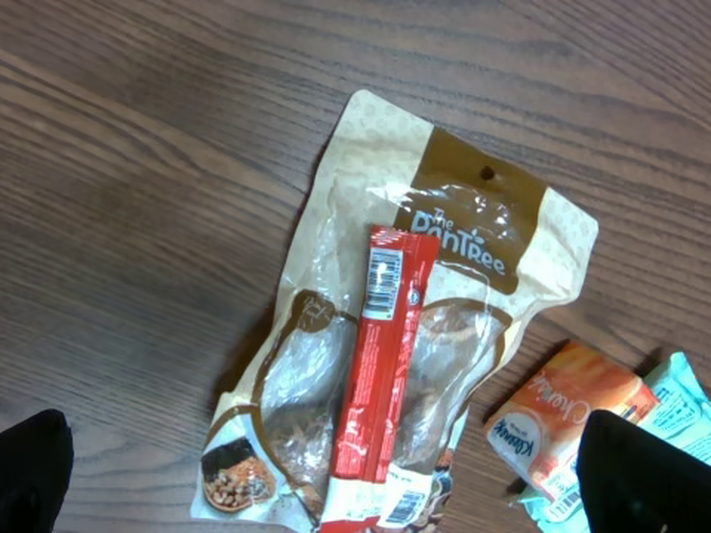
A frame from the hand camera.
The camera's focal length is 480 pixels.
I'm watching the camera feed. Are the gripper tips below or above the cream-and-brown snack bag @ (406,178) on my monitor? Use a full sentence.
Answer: In the picture, the gripper tips are below the cream-and-brown snack bag @ (406,178).
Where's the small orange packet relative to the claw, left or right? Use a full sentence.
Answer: Horizontally, the small orange packet is offset from the gripper to the right.
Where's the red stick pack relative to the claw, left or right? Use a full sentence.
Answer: Horizontally, the red stick pack is offset from the gripper to the right.
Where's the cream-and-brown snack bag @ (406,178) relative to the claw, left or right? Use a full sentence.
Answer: Horizontally, the cream-and-brown snack bag is offset from the gripper to the right.
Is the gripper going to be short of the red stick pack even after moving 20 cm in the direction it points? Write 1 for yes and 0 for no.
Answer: 0
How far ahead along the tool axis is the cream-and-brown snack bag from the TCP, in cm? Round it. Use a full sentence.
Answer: The forward distance from the fingertips along the approach axis to the cream-and-brown snack bag is 15 cm.
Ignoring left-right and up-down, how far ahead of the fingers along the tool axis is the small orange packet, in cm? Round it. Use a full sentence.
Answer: The axial distance from the jaws to the small orange packet is 13 cm.
